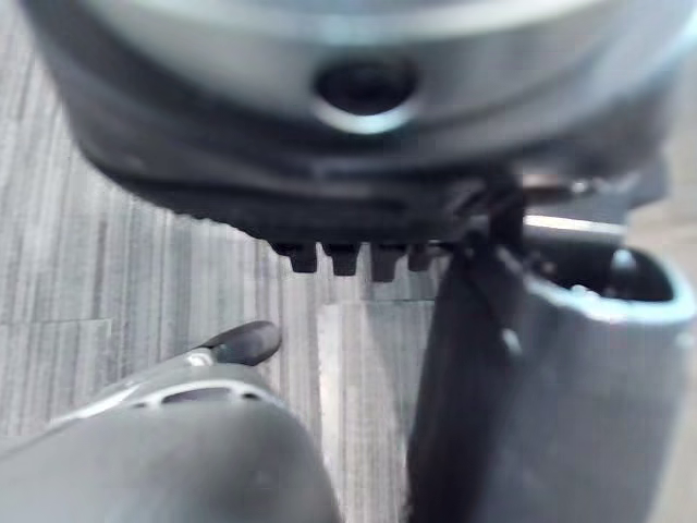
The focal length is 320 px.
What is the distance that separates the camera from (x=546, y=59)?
3.9cm

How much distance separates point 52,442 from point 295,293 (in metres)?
0.521

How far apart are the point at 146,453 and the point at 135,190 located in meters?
0.066

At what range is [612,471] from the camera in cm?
4.4

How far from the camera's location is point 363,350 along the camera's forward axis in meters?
0.617

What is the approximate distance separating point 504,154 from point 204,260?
0.617 metres

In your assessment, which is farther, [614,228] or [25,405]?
[25,405]

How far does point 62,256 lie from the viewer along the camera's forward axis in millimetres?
545

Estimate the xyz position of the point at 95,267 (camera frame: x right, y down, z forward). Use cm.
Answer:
(-45.6, -1.8, 55.3)

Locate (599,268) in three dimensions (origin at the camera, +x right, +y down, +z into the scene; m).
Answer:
(0.033, -0.001, 0.045)

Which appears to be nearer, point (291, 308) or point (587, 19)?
point (587, 19)

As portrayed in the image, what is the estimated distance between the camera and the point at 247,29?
0.116ft

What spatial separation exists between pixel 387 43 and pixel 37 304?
0.736 metres

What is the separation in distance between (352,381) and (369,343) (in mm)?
77

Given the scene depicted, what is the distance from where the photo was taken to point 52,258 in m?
0.542

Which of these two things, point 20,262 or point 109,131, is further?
point 20,262

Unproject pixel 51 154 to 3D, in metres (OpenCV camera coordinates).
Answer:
(-0.541, -0.215, 0.557)

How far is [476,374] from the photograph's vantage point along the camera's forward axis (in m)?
0.053

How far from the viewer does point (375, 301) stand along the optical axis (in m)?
0.630

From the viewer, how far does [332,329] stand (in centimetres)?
60.8

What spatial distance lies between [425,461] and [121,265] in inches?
25.96
